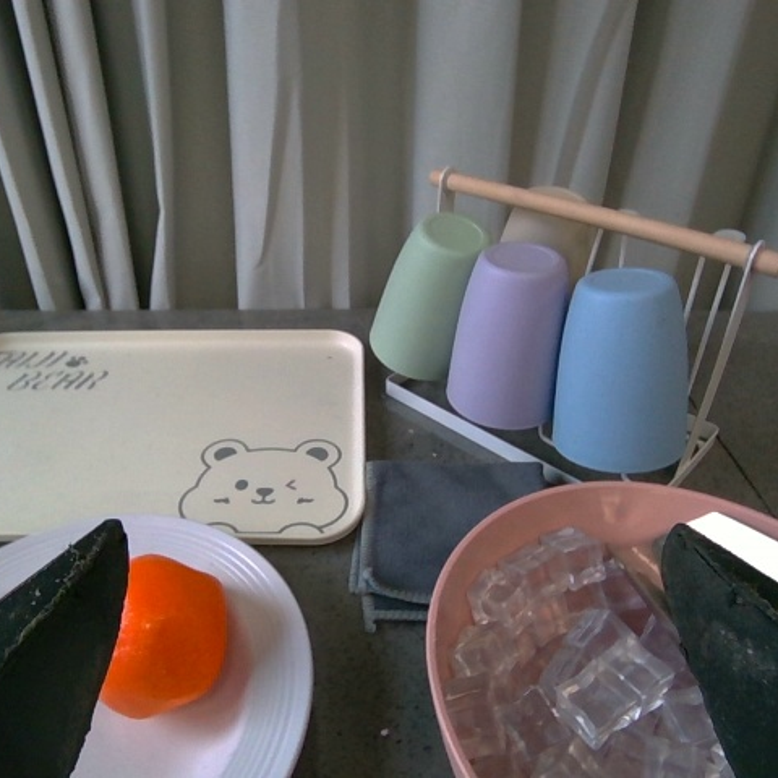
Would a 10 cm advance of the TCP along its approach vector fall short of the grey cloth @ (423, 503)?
Yes
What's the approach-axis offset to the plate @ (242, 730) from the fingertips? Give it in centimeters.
The plate @ (242, 730): 10.1 cm.
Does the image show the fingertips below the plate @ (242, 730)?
No.
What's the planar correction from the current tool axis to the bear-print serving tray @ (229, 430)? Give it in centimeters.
It's 9.9 cm left and 21.2 cm down.
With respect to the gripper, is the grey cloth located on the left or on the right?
right
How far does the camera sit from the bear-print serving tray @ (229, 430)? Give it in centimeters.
Looks like 51.5 cm.
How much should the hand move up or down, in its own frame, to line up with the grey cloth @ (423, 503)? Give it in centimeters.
Move 20.6 cm down.
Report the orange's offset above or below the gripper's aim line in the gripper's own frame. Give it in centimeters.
Nudge it 16.6 cm down.
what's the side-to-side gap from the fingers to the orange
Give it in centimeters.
My estimate is 8.3 cm left.
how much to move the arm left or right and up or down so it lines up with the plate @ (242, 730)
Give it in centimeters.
Translate 5.4 cm left and 20.8 cm down.
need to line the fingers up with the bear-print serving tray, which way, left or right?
I'm going with left.
